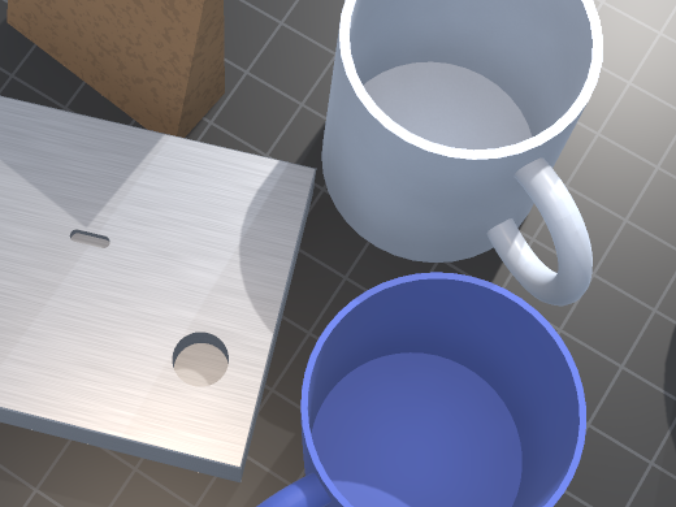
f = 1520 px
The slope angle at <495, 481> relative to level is 0°.
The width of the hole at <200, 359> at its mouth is 2 cm.
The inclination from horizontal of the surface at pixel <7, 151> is 0°.
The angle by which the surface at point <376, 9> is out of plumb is 0°.
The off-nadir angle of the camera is 19°.
